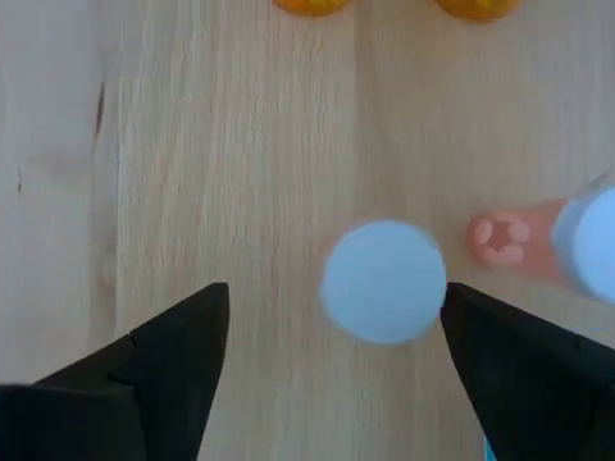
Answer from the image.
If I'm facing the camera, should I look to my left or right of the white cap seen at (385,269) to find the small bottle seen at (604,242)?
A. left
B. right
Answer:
A
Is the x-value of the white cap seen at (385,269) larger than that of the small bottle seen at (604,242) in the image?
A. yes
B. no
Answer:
B
